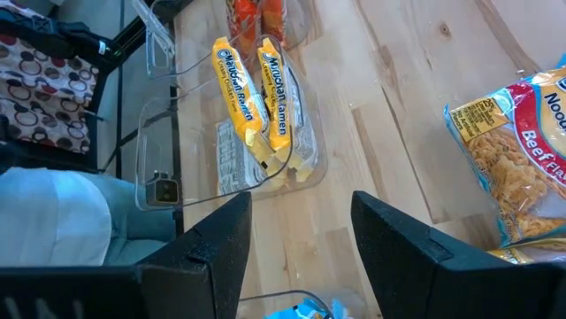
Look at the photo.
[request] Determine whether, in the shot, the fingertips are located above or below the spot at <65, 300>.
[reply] above
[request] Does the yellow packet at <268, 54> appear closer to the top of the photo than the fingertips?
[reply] yes
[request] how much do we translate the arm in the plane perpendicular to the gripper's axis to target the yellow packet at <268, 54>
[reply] 2 cm to the left; 5 cm up
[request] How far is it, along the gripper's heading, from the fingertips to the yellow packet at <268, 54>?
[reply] 23 cm
